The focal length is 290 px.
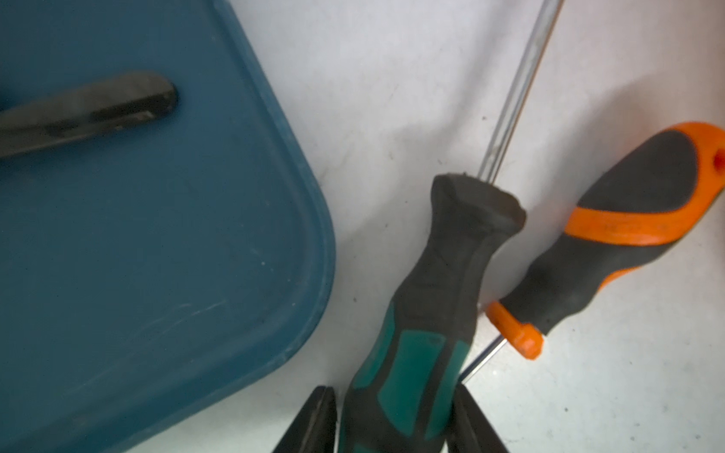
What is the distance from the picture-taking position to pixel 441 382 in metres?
0.068

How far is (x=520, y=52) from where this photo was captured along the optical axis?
82mm

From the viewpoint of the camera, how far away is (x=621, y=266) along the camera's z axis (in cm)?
7.5

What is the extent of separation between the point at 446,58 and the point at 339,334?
84 mm

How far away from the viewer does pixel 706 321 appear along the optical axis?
0.328ft

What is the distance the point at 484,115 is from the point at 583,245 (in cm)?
4.5

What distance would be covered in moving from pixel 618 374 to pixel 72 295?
0.590ft

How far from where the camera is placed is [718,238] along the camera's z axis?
3.72 inches

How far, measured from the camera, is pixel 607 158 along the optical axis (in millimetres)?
88

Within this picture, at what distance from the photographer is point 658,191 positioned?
0.236ft

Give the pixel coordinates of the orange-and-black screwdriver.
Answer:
[616,227]

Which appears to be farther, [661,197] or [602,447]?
[602,447]

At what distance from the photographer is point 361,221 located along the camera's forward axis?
88 mm

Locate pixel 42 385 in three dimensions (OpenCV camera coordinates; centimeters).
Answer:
(-9.1, 4.2, 8.9)

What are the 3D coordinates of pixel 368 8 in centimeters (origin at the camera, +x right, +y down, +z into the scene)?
(0.2, -5.4, 7.8)

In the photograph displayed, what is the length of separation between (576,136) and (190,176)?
0.114 meters

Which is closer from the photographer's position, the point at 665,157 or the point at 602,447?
the point at 665,157
